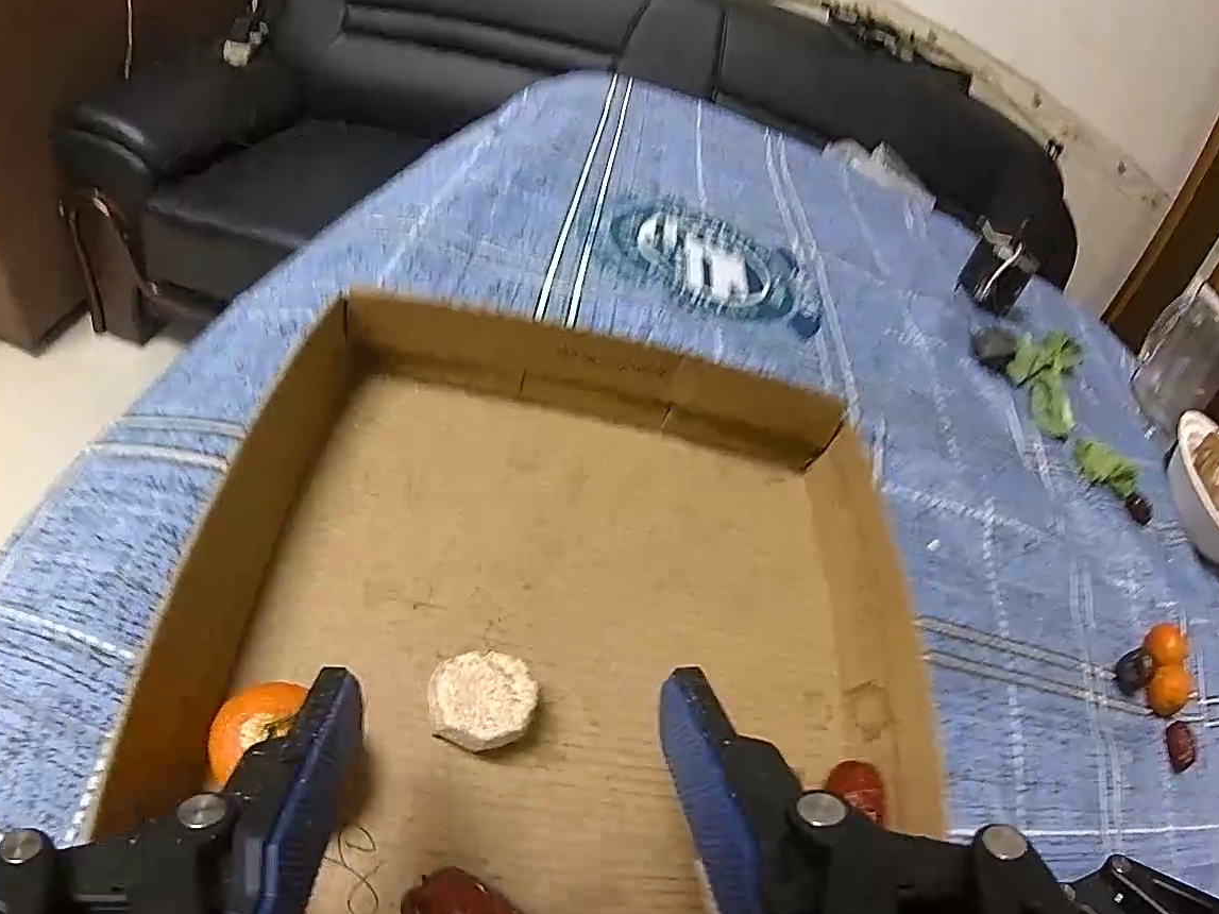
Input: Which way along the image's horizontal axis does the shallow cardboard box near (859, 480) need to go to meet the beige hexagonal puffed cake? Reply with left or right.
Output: Left
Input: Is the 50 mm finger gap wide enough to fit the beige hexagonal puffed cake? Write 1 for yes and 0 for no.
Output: 1
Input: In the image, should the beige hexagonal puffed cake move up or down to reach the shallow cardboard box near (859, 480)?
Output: Up
